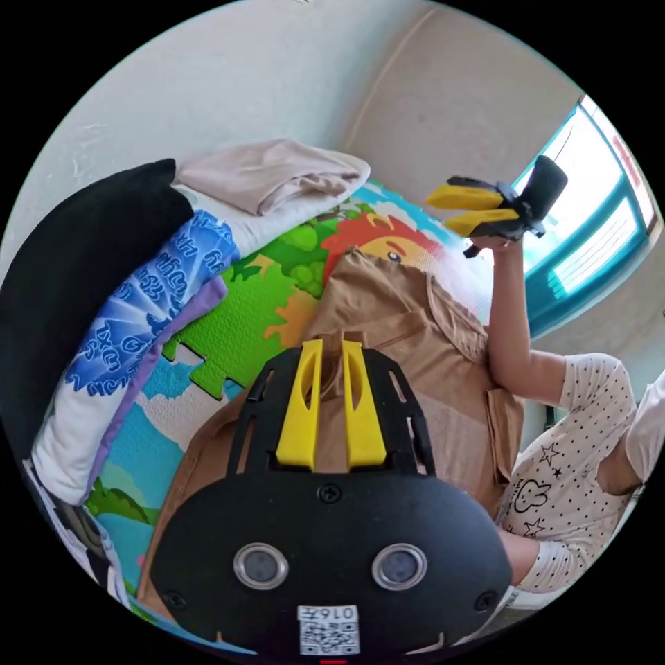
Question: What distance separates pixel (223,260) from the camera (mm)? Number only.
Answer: 169

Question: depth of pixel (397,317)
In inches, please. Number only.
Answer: 11.6

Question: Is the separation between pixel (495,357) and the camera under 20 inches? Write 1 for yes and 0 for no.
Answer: 1

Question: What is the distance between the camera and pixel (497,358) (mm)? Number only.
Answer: 316

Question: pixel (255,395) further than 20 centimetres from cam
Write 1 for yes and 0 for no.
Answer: 0

